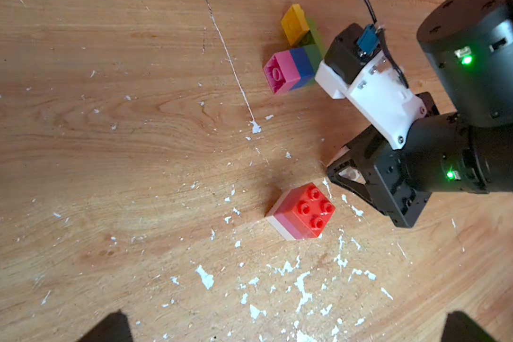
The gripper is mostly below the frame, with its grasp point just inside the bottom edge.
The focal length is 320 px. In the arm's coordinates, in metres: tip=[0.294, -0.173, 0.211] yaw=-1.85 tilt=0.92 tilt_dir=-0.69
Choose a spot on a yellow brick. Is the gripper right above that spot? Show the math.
Yellow brick: at (296, 22)
Where the gripper would land: (176, 292)
Offset right in the picture ≈ 0.097 m
Offset up in the picture ≈ 0.259 m
Picture right, in the arm's axes = (cos(yaw), sin(yaw)) = (cos(-1.85), sin(-1.85)) = (-0.276, -0.961)
Picture up, in the arm's axes = (-sin(yaw), cos(yaw)) = (0.961, -0.276)
Move = offset right · picture right + offset up · picture up = 0.097 · (-0.276, -0.961) + 0.259 · (0.961, -0.276) = (0.222, -0.165) m
New position = tip + move = (0.294, -0.173) + (0.222, -0.165) = (0.516, -0.338) m
Distance to move = √(0.222² + (-0.165)²) = 0.277 m
Lined up (within 0.02 m)? 0.277 ≥ 0.02, so no
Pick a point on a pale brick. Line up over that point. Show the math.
Pale brick: at (285, 229)
Where the gripper would land: (176, 292)
Offset right in the picture ≈ 0.090 m
Offset up in the picture ≈ 0.049 m
Picture right, in the arm's axes = (cos(yaw), sin(yaw)) = (cos(-1.85), sin(-1.85)) = (-0.276, -0.961)
Picture up, in the arm's axes = (-sin(yaw), cos(yaw)) = (0.961, -0.276)
Move = offset right · picture right + offset up · picture up = 0.090 · (-0.276, -0.961) + 0.049 · (0.961, -0.276) = (0.022, -0.100) m
New position = tip + move = (0.294, -0.173) + (0.022, -0.100) = (0.316, -0.273) m
Distance to move = √(0.022² + (-0.100)²) = 0.102 m
Already lined up (within 0.02 m)? 0.102 ≥ 0.02, so no
